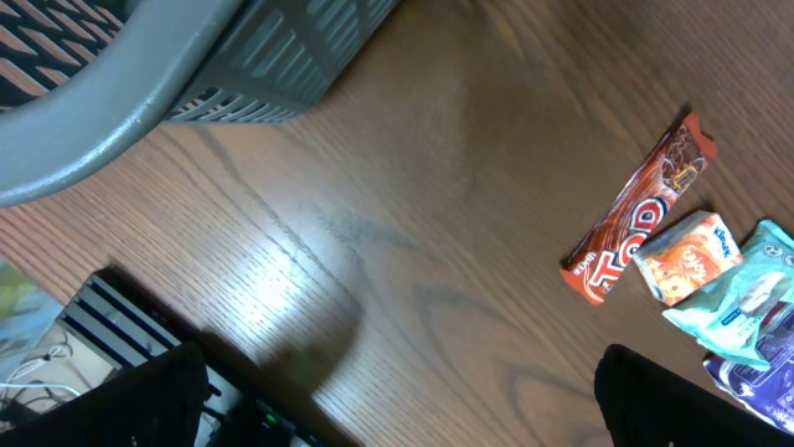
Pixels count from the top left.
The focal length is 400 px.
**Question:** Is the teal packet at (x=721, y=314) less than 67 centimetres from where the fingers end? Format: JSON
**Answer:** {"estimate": true}

